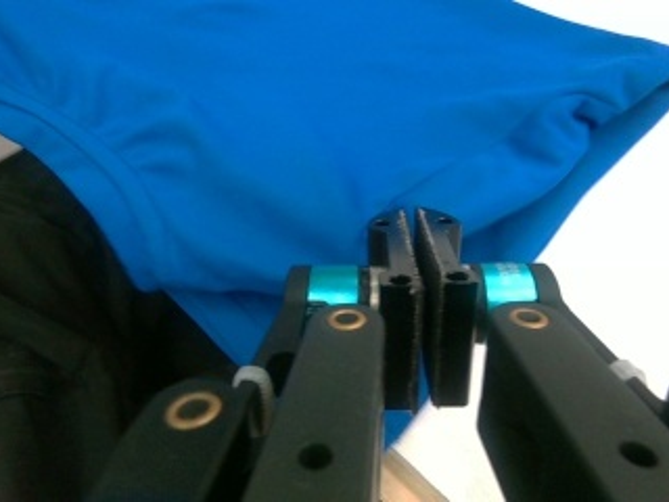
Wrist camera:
1. Nearer to camera: the point at (7, 168), or the point at (26, 321)?
A) the point at (26, 321)
B) the point at (7, 168)
A
2. What's the camera depth reading for the point at (105, 97)?
A) 11.0 cm
B) 20.9 cm
B
3. what depth is the point at (82, 74) at
A) 14.9 cm
B) 21.3 cm
C) 10.5 cm
D) 7.4 cm
B
4. Quick one: depth of the point at (270, 226)?
A) 6.5 cm
B) 27.0 cm
C) 10.4 cm
D) 16.8 cm
D
5. Estimate depth: the point at (105, 185).
A) 5.1 cm
B) 18.3 cm
C) 9.7 cm
B
6. What's the camera's distance to the point at (166, 360)?
A) 10.3 cm
B) 33.1 cm
C) 59.3 cm
D) 18.4 cm
B
